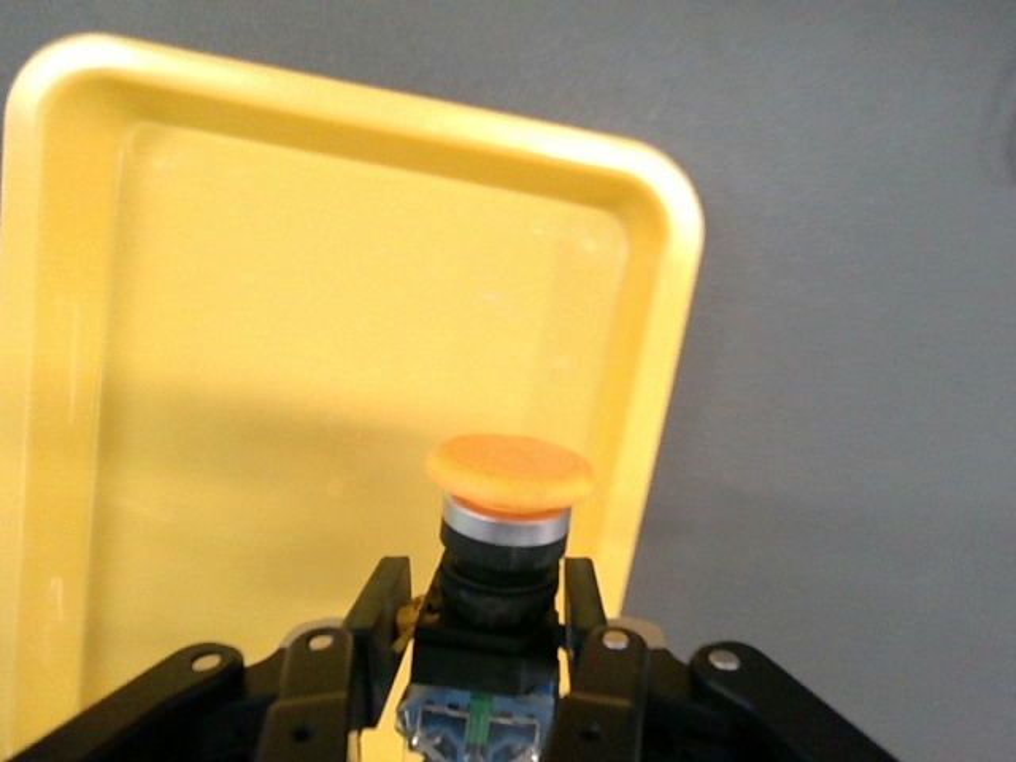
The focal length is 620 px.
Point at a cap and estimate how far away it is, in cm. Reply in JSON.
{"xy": [508, 472], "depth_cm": 12.8}
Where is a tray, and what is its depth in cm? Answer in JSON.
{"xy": [286, 351], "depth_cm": 26.8}
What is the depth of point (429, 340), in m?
0.27
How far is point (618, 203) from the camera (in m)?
0.26
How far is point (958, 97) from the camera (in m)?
0.26
